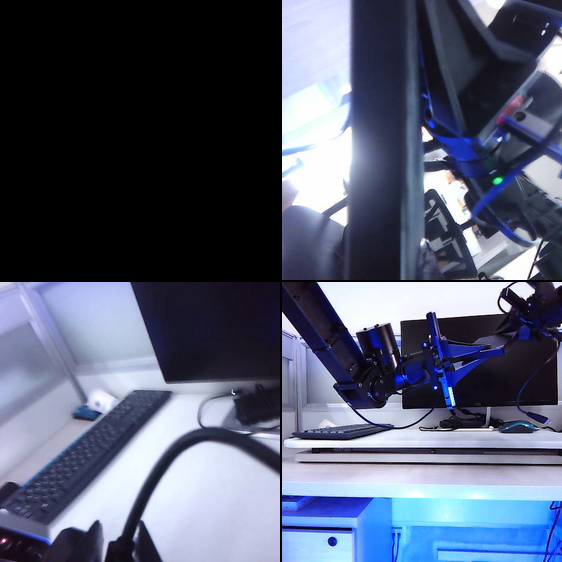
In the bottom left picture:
[INFO] point column 266, row 398 camera distance: 0.489 m
[INFO] distance camera to point column 142, row 551: 0.078 m
[INFO] point column 196, row 394 z-depth: 0.657 m
[INFO] distance between point column 45, row 349 and point column 140, row 476: 0.591 m
[INFO] lens-to-point column 87, row 321 distance: 0.754 m
[INFO] point column 230, row 315 depth (from camera): 0.404 m
